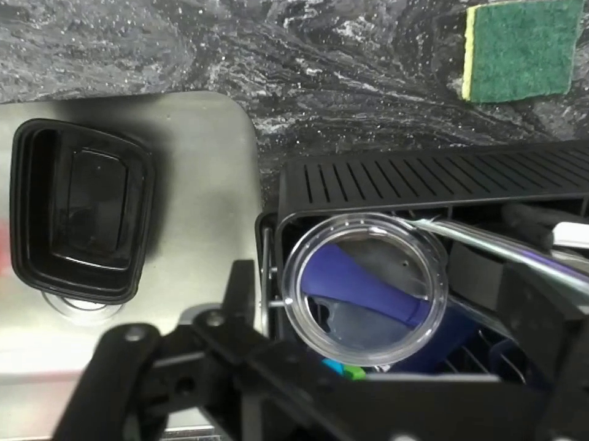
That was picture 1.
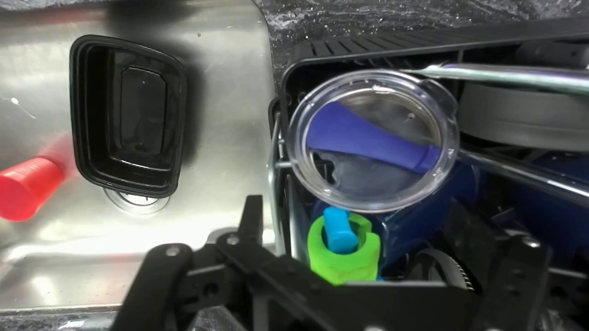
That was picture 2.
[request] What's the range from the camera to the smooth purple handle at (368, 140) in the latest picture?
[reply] About 18.3 centimeters
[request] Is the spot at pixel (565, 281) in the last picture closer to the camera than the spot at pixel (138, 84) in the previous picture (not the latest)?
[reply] Yes
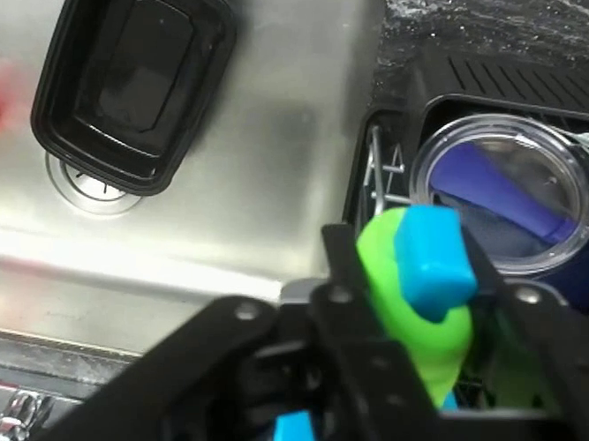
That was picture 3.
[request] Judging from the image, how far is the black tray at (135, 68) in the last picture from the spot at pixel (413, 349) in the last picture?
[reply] About 57.3 centimeters
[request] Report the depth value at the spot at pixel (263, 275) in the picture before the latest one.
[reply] About 9.0 centimeters
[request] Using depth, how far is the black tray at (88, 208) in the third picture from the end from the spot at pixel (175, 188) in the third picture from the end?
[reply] About 11.4 centimeters
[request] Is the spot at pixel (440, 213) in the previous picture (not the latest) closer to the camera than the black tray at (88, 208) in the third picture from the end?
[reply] Yes
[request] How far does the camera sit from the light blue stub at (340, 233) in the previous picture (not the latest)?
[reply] About 16.1 centimeters
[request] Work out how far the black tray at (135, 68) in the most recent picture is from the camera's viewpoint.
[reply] About 64.7 centimeters
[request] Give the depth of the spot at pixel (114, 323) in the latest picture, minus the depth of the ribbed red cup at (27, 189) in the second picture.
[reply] 20.7 centimeters
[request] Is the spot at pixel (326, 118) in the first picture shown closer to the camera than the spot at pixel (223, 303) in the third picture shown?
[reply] No
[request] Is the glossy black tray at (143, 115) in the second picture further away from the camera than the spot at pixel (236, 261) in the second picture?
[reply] Yes
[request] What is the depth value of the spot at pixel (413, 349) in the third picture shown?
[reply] About 13.6 centimeters
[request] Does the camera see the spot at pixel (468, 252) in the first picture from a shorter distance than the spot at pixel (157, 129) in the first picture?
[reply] Yes
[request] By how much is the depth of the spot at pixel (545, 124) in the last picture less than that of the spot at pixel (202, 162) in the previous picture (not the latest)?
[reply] 23.1 centimeters
